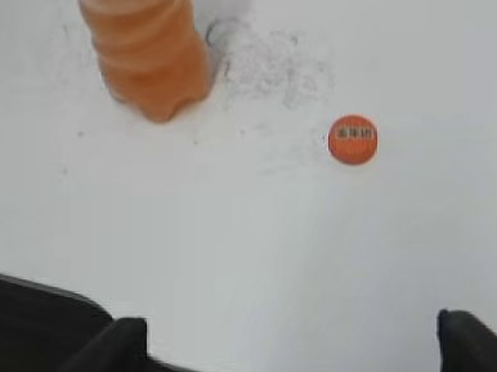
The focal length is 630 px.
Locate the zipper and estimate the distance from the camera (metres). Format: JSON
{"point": null, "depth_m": null}
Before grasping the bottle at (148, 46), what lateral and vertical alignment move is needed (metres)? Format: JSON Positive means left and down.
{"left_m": 0.07, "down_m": -0.03}
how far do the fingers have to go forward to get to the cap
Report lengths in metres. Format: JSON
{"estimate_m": 0.25}
